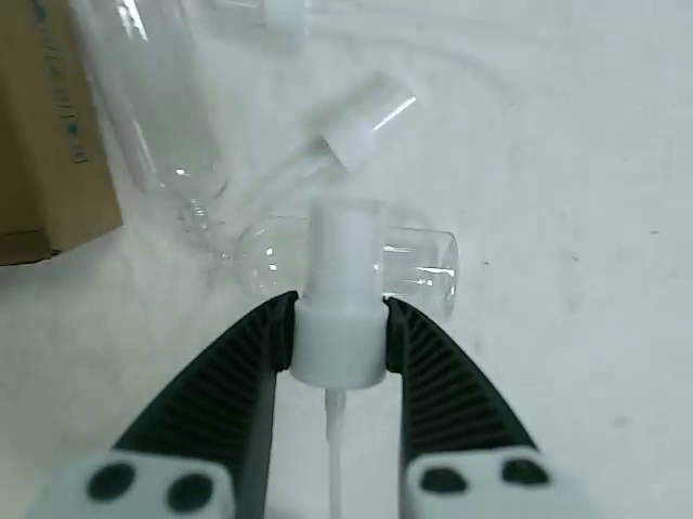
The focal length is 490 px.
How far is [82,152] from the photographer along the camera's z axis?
20.8 cm

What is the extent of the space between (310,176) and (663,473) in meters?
0.25

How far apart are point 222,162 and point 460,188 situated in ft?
0.36

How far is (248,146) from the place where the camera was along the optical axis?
0.729 ft

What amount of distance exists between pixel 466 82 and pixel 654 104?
0.272ft

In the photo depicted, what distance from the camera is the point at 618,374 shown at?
250mm

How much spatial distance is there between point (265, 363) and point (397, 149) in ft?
0.46

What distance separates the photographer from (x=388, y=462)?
0.873ft

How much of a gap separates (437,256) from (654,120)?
0.366ft

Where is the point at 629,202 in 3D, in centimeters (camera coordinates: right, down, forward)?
(12.7, -2.6, 22.6)

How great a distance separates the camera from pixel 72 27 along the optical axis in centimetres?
20.7

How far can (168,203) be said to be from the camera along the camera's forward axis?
229mm

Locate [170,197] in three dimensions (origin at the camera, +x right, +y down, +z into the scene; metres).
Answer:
(-0.086, -0.029, 0.228)

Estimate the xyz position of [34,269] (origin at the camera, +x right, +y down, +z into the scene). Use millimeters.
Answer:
(-157, 5, 240)

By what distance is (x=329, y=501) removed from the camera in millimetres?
275

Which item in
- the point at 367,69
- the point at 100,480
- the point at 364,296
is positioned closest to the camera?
the point at 100,480

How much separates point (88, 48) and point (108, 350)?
14.5 centimetres

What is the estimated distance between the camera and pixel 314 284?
0.13 m

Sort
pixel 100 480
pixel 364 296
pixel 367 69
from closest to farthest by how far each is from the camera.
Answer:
pixel 100 480 → pixel 364 296 → pixel 367 69

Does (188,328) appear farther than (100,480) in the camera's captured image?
Yes

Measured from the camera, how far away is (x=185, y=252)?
23.6cm

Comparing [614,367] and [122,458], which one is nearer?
[122,458]

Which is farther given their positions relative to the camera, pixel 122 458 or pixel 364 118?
pixel 364 118
